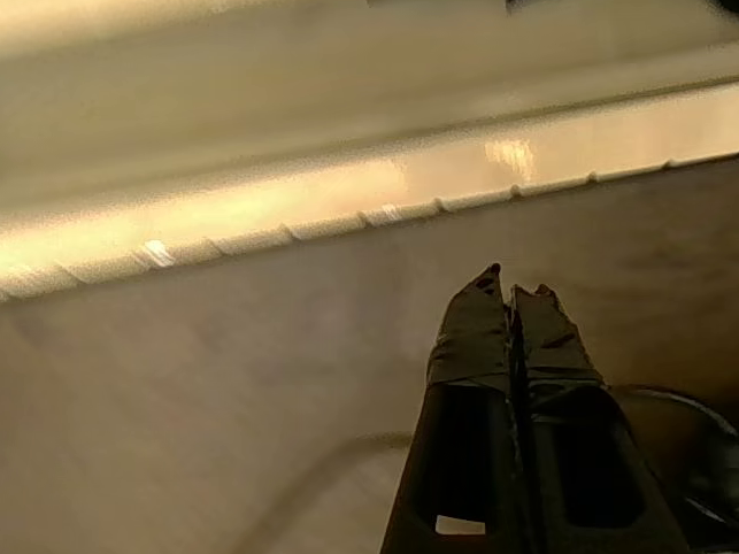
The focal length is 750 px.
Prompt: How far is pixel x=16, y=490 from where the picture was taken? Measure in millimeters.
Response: About 702 millimeters

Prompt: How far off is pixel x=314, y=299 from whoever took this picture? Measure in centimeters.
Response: About 64.2 centimeters

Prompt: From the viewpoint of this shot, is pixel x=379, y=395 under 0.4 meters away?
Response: No

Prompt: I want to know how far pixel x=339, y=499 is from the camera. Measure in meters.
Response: About 0.679 meters

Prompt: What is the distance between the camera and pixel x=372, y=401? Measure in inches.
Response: About 25.9 inches

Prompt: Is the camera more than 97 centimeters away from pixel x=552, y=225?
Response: No

